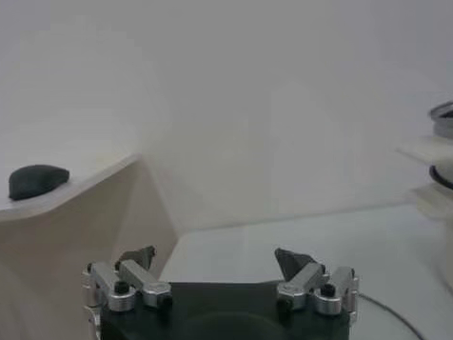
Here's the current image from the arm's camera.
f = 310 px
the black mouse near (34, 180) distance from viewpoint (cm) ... 43.7
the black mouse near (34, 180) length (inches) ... 3.5
